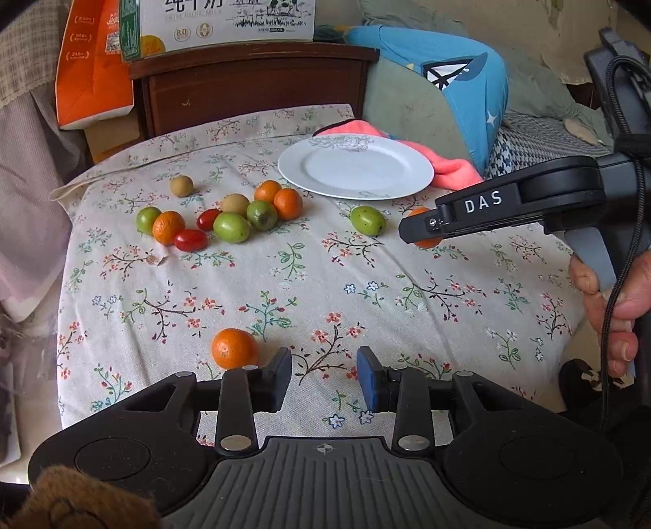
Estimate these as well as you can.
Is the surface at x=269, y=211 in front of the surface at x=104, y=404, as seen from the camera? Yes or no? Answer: no
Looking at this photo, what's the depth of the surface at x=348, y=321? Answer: 21.9 centimetres
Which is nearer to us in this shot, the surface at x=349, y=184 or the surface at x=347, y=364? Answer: the surface at x=347, y=364
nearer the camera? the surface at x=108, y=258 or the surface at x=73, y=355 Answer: the surface at x=73, y=355
